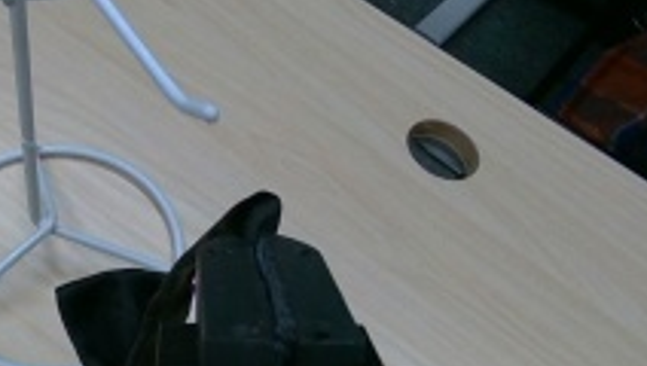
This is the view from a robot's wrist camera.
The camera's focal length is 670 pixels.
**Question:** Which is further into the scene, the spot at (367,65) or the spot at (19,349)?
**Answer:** the spot at (367,65)

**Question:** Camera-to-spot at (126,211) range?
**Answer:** 356 millimetres

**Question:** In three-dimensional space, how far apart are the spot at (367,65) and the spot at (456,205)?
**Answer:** 119 millimetres

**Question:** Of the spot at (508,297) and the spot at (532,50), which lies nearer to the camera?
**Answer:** the spot at (508,297)

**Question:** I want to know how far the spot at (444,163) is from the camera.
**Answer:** 469 millimetres

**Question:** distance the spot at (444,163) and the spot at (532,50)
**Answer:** 1198 millimetres

